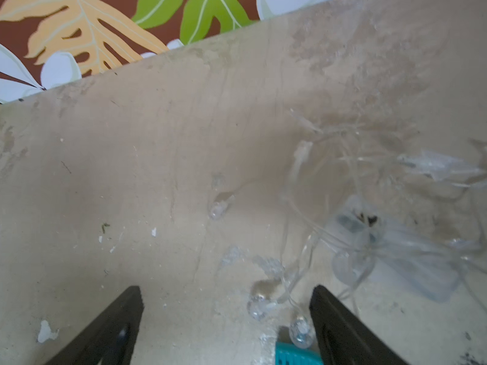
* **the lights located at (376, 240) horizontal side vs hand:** right
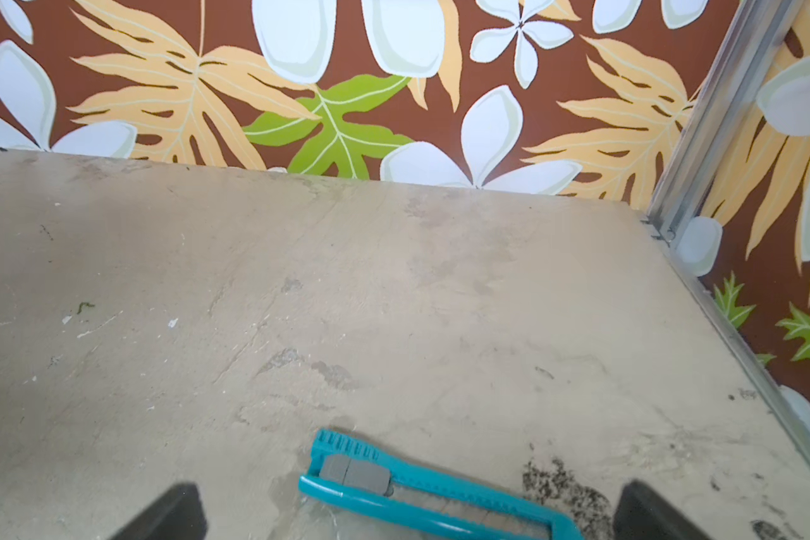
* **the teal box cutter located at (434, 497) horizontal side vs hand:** right
